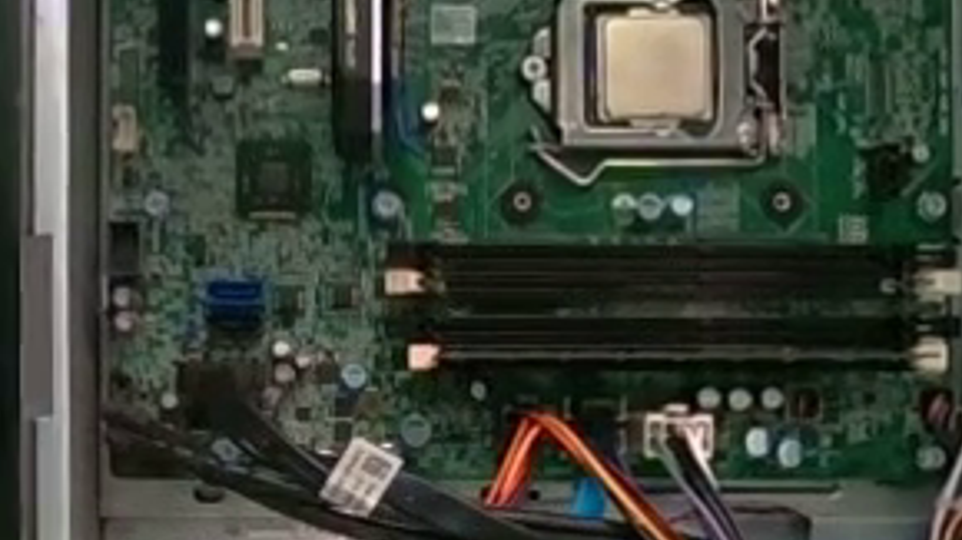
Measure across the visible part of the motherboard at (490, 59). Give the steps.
Physical size ≈ 24.2 cm
Endpoints: (111, 59), (950, 59)
Size in pixels = 950 - 111 = 839 px
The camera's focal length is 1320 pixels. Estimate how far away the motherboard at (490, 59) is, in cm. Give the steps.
Distance from the camera = focal length · physical size / size in pixels = 1320 · 24.2 / 839 = 38.1 cm
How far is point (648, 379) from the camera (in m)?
0.372
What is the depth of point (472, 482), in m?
0.377
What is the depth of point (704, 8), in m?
0.374
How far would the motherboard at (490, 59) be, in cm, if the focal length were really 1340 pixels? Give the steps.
Distance from the camera = focal length · physical size / size in pixels = 1340 · 24.2 / 839 = 38.7 cm
